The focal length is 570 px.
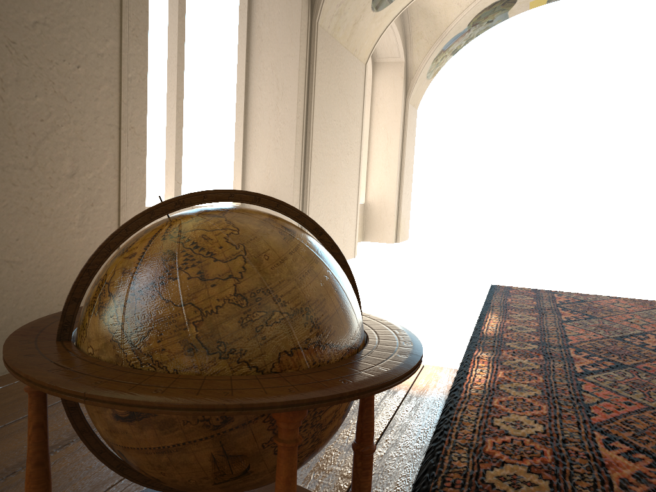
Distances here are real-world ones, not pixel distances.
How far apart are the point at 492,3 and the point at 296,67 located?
8.84 m

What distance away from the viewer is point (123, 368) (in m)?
1.43

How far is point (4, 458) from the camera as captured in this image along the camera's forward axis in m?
2.92

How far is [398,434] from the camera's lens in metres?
3.47

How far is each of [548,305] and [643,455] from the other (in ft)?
16.0

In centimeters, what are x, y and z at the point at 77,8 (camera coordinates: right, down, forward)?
(-198, -197, 449)

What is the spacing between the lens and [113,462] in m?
1.75

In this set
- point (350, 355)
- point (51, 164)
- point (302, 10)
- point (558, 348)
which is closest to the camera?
point (350, 355)

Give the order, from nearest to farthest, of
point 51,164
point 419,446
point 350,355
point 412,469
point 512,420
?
point 350,355, point 412,469, point 419,446, point 512,420, point 51,164

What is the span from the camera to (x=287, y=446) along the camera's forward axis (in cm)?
136

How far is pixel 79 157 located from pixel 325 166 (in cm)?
611

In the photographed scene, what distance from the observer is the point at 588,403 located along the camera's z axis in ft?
13.4

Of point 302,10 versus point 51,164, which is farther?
point 302,10

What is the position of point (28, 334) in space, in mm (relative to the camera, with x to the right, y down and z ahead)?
(-893, 229, 1693)

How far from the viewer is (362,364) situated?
1.57m

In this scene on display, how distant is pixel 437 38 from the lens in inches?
618

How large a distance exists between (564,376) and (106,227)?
4130 mm

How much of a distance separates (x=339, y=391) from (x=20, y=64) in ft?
12.7

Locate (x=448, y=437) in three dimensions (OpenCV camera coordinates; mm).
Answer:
(719, 1080, 3400)

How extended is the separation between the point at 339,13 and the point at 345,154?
8.69 feet

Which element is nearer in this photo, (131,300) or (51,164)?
(131,300)

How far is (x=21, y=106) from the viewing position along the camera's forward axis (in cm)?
408
